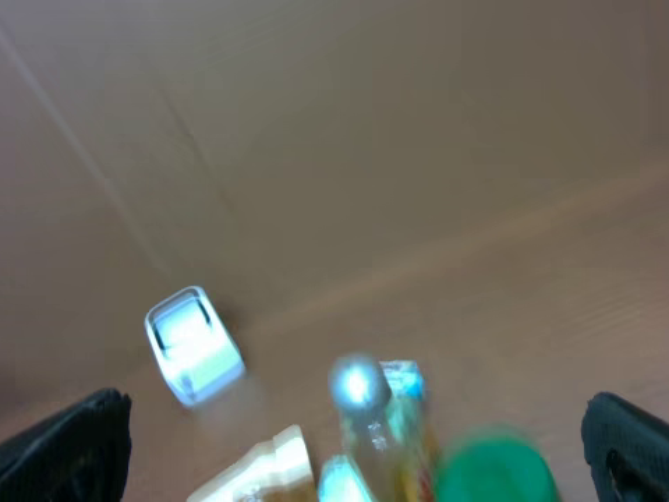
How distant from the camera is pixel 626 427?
0.076m

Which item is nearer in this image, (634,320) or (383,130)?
(634,320)

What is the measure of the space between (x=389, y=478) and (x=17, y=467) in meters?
0.233

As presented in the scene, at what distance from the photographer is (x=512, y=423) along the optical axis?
36.0 cm

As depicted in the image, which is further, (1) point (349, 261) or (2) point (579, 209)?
(1) point (349, 261)

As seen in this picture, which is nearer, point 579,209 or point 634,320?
point 634,320

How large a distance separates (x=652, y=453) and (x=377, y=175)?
0.588 m

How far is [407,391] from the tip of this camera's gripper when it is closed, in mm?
336

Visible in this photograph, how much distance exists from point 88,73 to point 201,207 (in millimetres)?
214

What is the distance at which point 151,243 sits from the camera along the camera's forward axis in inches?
27.11

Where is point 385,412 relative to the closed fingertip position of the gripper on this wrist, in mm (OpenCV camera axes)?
(22, 55, 156)

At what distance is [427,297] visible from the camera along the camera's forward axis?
1.831ft

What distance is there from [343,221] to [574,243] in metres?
0.314

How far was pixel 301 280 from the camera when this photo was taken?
0.712m

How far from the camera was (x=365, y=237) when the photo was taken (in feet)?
2.233

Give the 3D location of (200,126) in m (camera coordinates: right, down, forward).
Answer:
(-0.177, -0.166, 0.614)

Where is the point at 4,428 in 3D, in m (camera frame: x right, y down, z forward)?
(-0.526, 0.285, 0.762)

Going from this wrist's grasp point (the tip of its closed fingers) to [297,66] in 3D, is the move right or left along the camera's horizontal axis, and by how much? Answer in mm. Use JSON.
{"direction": "left", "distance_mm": 53}

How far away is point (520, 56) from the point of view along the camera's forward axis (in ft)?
1.874

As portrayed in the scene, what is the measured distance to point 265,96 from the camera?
0.598m

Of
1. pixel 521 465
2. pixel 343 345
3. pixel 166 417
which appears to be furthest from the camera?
pixel 166 417

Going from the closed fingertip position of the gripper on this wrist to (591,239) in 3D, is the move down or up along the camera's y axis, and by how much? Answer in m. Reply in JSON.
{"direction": "up", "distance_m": 0.049}

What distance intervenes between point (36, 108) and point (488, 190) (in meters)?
0.616

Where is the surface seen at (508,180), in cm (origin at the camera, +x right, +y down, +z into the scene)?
(25.3, -10.2, 63.9)

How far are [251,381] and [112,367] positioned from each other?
13.37 inches

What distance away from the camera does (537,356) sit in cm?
40.6

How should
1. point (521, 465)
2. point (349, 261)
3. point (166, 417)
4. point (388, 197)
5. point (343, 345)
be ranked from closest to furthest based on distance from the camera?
point (521, 465) → point (343, 345) → point (166, 417) → point (388, 197) → point (349, 261)
